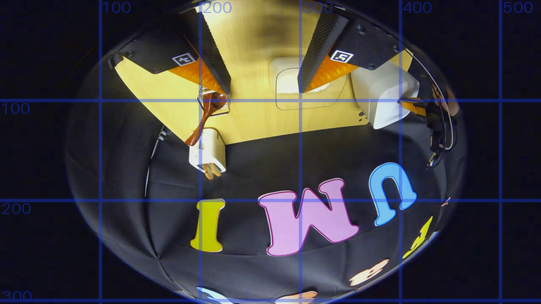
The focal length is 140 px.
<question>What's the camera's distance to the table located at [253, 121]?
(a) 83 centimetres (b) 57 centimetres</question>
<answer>(b)</answer>
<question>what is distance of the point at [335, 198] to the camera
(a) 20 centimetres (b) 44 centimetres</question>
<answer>(b)</answer>
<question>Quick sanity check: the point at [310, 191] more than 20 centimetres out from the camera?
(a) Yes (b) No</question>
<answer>(a)</answer>
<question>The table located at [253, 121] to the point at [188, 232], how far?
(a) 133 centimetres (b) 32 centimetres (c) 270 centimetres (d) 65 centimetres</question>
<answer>(d)</answer>
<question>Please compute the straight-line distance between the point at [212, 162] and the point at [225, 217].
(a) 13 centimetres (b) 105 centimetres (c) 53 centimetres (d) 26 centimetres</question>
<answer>(d)</answer>
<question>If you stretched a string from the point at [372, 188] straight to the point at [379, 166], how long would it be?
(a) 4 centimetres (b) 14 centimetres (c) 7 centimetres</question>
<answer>(b)</answer>
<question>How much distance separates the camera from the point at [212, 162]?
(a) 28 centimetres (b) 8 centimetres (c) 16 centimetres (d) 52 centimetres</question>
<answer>(d)</answer>
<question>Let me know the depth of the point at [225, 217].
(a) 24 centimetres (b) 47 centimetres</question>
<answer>(b)</answer>
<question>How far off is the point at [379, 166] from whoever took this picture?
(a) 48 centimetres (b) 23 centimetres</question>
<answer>(a)</answer>
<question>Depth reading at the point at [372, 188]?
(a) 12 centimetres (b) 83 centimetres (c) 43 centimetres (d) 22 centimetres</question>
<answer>(c)</answer>
